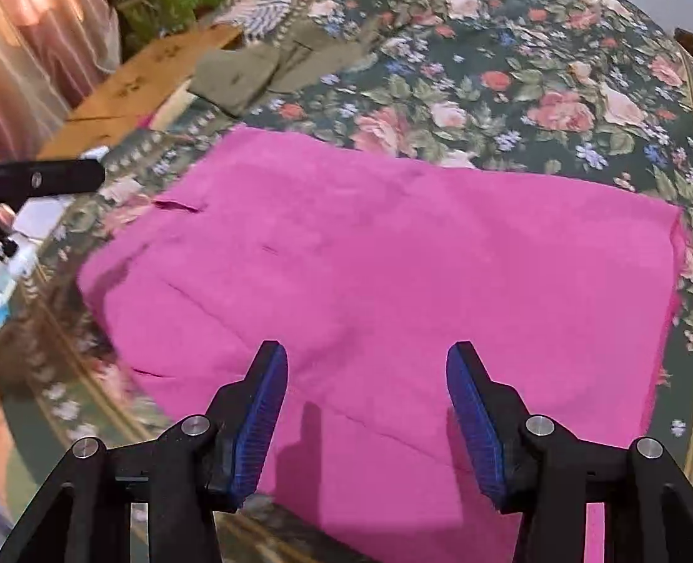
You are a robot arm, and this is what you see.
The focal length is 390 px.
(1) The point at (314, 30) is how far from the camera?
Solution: 53.1 centimetres
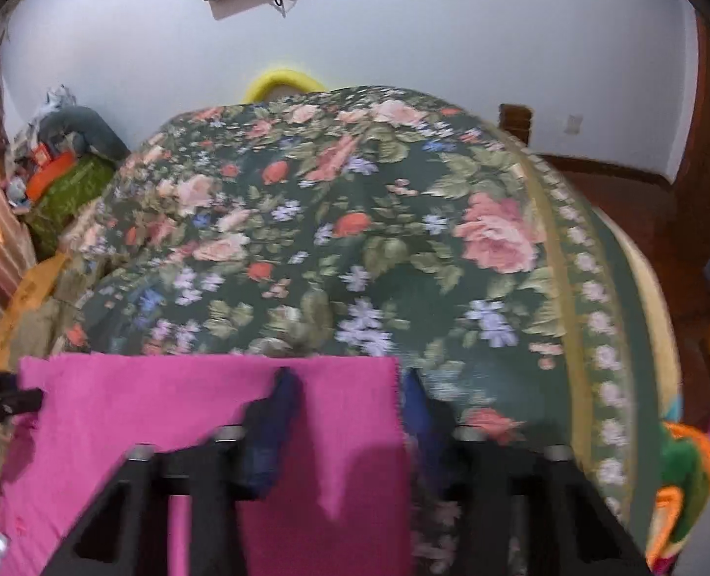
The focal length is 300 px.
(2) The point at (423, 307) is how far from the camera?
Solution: 15.5 centimetres
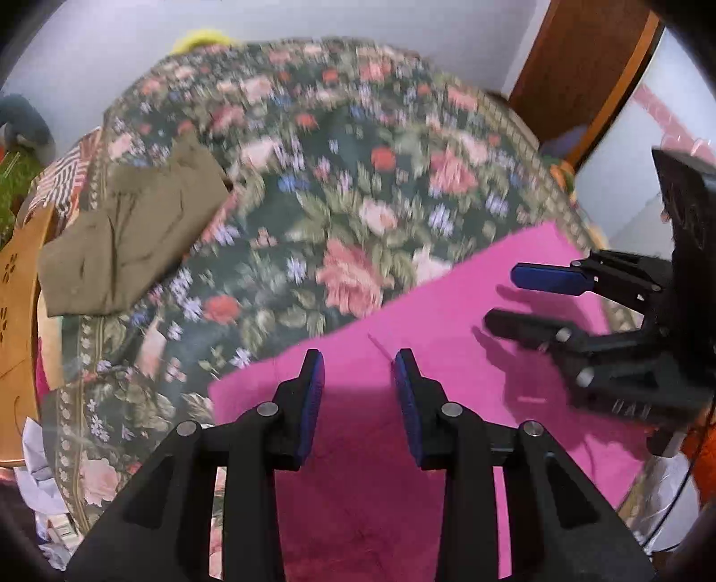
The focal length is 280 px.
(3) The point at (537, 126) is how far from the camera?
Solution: 149.1 centimetres
